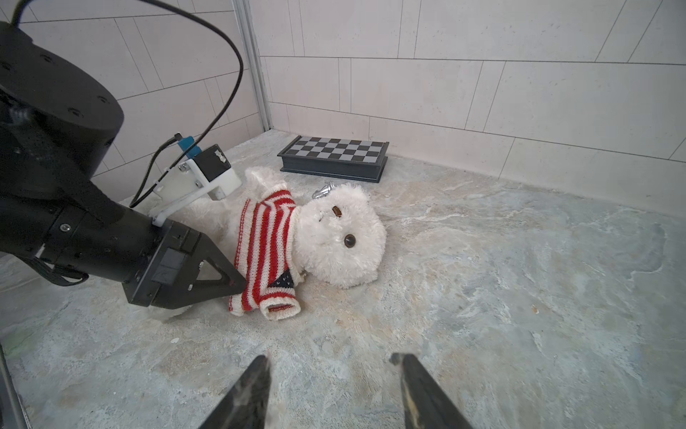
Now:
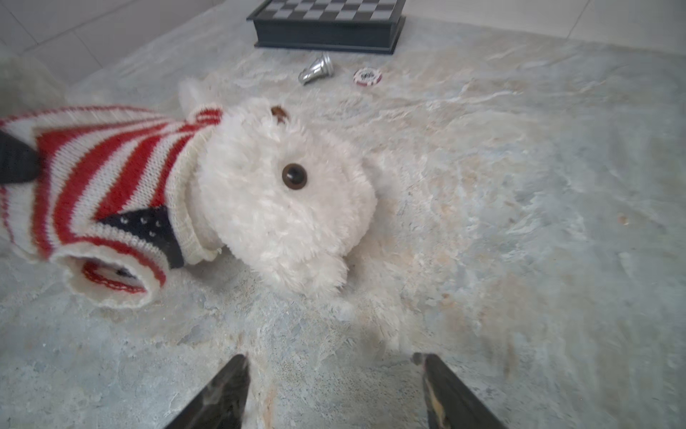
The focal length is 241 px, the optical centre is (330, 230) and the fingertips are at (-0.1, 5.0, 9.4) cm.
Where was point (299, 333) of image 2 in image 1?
[309, 387]
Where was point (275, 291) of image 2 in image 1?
[292, 354]
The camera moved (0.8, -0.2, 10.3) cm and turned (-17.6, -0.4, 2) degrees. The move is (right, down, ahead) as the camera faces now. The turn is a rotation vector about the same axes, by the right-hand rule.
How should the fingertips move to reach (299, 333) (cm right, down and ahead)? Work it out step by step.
Same point in image 1: (309, 387)
Lens distortion: small, but non-square pixels can throw off triangulation
Depth ≈ 18.2 cm
Right of the camera ≈ -2.3 cm
Down from the camera ≈ 7.2 cm
Offset = (right, down, depth) - fingertips = (-2.3, 7.2, 18.2) - (-0.1, 5.0, 9.4) = (-2.2, 2.2, 8.8) cm
Is that point where the fingertips would close? no
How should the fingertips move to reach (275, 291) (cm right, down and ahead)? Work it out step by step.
Same point in image 1: (292, 354)
Lens distortion: small
Corrected for the turn = (292, 354) rotated by (17.6, 0.4, -2) degrees = (300, 272)
Parallax in x = 300 - 275 = 25 px
Pixels from centre = 300 - 330 = -30 px
Depth = (focal length × move right - pixels from centre × move ahead) / parallax = (241 × 0.8 - (-30) × 10.3) / 25 = (192.8 - (-309)) / 25 = 501.8 / 25 = 20.1 cm
Right of the camera ≈ -4.6 cm
Down from the camera ≈ 4.7 cm
Offset = (right, down, depth) - fingertips = (-4.6, 4.7, 20.1) - (-0.1, 5.0, 9.4) = (-4.5, -0.3, 10.7) cm
Is that point where the fingertips would close? no
